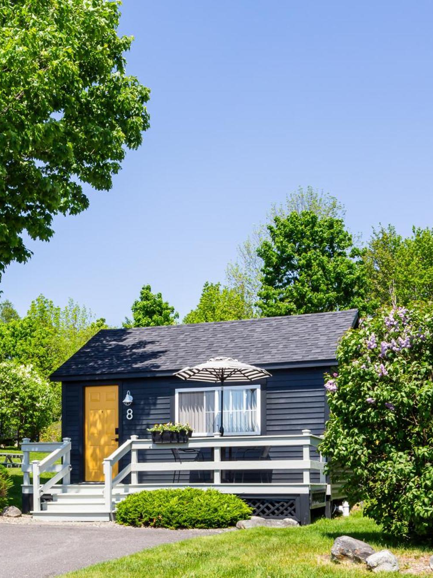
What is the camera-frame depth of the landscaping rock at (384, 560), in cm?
956.2
